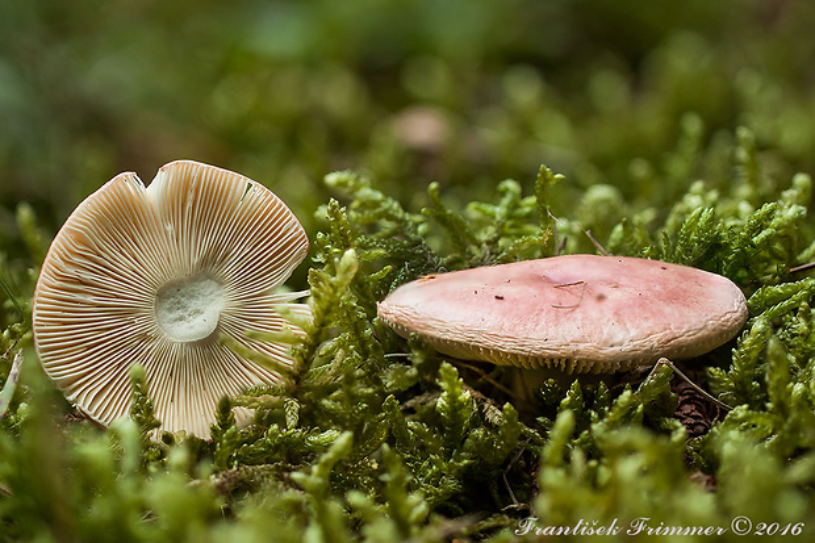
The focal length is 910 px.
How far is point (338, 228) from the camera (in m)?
0.22
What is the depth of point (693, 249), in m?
0.22
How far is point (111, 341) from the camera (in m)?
0.20
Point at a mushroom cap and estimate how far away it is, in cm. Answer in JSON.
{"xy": [571, 313], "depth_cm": 18.1}
